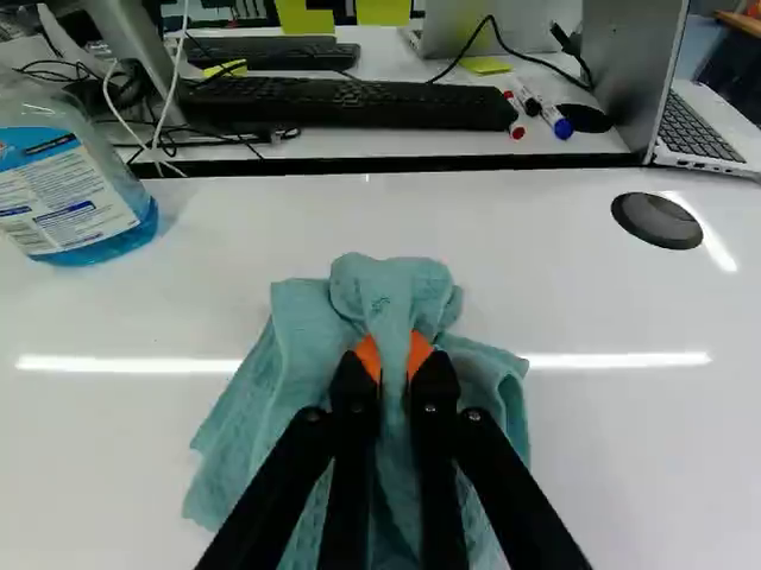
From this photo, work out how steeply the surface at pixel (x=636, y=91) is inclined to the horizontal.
69 degrees
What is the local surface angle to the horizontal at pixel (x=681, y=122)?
0 degrees
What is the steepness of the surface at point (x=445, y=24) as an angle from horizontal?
74 degrees
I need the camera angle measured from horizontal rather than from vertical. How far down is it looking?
54 degrees
